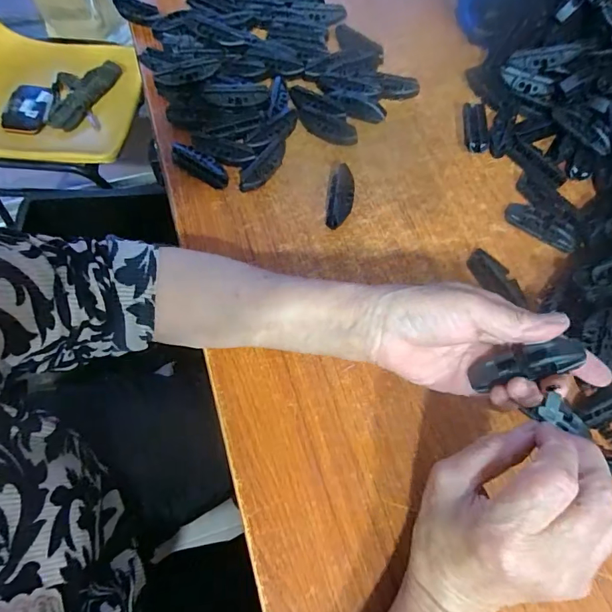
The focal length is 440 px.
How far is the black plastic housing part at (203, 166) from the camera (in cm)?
44.5
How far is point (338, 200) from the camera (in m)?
0.423
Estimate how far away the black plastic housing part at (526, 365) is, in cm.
28.8
